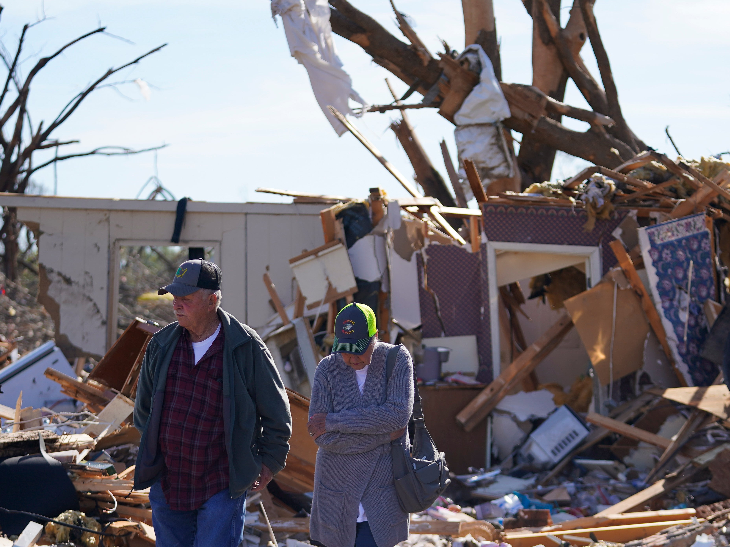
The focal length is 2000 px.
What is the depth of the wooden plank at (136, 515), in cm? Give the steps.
Endpoints: (117, 511), (151, 517)
Actual size ≈ 22.3 cm
Size in pixels = √((151 − 117)² + (517 − 511)²) = 35 px
Distance = focal length × actual size / size in pixels = 2000 × 22.3 / 35 = 1274.3 cm
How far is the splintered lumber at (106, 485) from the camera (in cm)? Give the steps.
Endpoints: (73, 484), (134, 484)
Actual size ≈ 37.8 cm
Size in pixels = 134 − 73 = 61 px
Distance = focal length × actual size / size in pixels = 2000 × 37.8 / 61 = 1239.3 cm
